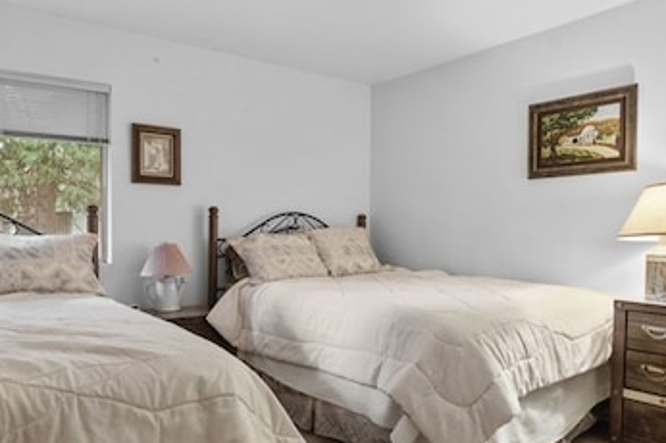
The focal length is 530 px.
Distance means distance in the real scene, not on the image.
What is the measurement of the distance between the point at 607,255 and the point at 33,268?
3122mm

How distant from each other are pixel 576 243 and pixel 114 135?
9.66 ft

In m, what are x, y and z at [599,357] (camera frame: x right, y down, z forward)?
(1.29, 0.67, 2.67)

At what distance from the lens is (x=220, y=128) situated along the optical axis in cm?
376

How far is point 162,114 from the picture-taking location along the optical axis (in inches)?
137

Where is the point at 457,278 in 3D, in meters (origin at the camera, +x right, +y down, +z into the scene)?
(0.79, 0.38, 3.48)

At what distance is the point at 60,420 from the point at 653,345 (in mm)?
2531

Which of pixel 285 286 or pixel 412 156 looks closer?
pixel 285 286

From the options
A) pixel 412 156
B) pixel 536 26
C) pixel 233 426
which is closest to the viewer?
pixel 233 426

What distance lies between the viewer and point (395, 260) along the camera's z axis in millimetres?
4487

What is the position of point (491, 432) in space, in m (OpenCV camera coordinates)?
(0.58, 0.79, 1.98)

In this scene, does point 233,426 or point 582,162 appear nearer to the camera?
point 233,426

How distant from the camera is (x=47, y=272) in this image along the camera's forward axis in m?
2.40

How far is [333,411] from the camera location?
97.7 inches

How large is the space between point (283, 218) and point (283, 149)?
541mm

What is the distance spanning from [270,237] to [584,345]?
6.34ft

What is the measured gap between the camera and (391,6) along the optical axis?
122 inches

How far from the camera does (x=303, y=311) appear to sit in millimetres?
2662

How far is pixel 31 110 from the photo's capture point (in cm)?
298

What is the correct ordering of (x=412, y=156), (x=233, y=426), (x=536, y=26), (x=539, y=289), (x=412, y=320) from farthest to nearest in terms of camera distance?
1. (x=412, y=156)
2. (x=536, y=26)
3. (x=539, y=289)
4. (x=412, y=320)
5. (x=233, y=426)

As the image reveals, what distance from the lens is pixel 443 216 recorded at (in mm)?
4107

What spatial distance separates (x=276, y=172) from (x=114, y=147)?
4.10ft
